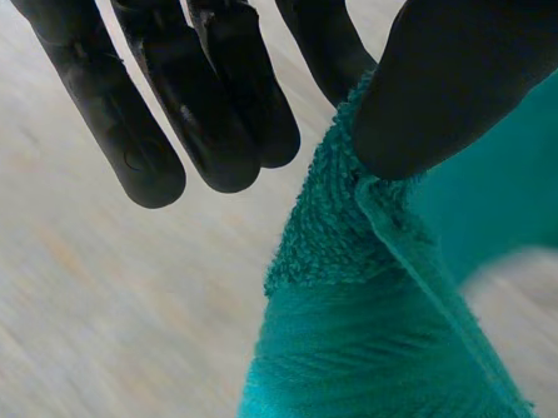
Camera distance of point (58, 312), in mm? roughly 608 mm
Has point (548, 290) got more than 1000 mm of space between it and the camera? no
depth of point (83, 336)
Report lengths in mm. roughly 604 mm
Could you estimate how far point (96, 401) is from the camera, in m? roughly 0.591 m
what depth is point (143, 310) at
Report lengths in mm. roughly 609 mm
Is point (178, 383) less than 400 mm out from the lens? no
